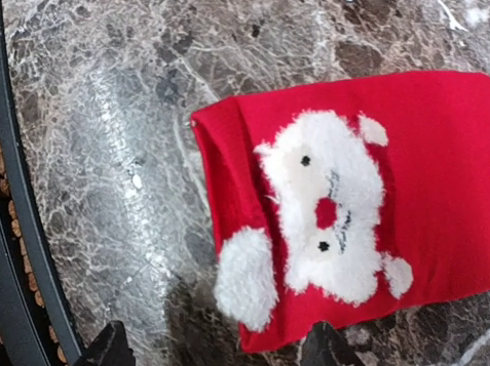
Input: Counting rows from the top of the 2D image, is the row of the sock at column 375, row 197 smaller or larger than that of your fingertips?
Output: Smaller.
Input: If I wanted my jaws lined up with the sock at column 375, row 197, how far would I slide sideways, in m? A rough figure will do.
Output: right: 0.05
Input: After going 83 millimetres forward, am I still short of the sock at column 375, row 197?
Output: No.
